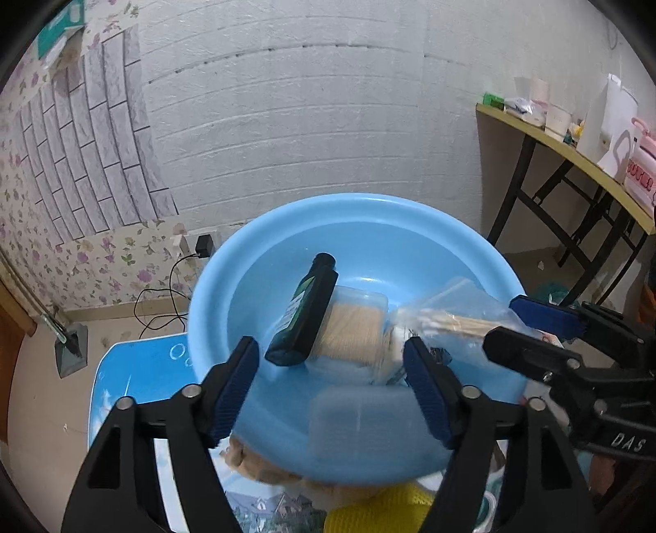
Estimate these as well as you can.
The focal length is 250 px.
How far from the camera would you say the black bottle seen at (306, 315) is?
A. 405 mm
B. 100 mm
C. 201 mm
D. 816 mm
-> C
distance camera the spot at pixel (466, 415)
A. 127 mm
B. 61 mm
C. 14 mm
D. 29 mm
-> B
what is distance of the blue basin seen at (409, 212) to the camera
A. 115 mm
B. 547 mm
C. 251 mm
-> C
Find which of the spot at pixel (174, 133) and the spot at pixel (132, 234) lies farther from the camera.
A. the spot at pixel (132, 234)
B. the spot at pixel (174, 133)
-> A
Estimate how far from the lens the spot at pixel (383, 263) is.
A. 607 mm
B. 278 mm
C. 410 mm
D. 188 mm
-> B
